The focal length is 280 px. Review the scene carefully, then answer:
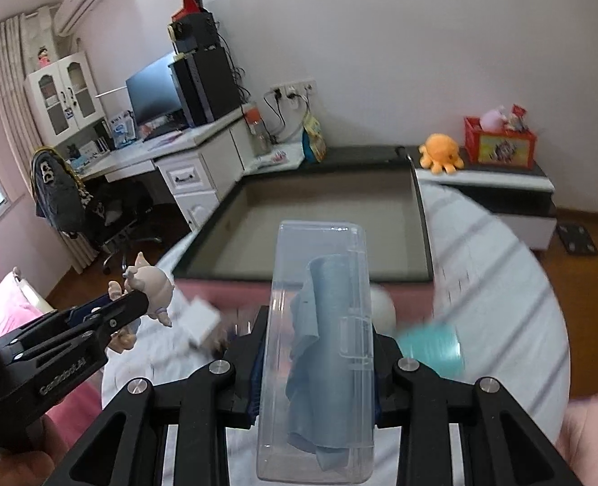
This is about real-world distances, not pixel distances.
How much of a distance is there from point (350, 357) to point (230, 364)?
0.036 m

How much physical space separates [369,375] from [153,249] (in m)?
2.058

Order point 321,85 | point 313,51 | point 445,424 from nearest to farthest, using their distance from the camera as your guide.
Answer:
point 445,424 < point 313,51 < point 321,85

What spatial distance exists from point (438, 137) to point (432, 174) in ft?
0.520

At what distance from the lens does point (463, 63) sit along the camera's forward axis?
0.904 m

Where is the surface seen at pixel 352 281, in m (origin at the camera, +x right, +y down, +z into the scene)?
(0.019, 0.013, 0.094)

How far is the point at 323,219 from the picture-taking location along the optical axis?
39.4cm

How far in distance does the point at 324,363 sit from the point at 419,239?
242 mm

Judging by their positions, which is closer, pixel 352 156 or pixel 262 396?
pixel 262 396

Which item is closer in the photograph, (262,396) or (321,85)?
(262,396)

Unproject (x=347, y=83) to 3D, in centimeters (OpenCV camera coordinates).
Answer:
(22.7, -77.1, 117.6)

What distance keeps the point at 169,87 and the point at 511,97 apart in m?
1.800

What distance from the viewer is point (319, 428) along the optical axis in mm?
67

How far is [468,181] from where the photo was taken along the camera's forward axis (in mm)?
924

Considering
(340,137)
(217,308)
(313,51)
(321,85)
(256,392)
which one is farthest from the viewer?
(340,137)

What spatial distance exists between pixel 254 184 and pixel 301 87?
105.9 cm

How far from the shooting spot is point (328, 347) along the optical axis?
0.262 ft

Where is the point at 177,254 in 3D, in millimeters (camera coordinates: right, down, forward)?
(-197, 19, 420)

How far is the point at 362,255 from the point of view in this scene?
102 mm

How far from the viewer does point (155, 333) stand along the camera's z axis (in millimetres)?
300

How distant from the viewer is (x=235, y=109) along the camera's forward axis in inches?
51.20

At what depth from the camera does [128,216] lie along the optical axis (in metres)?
1.590
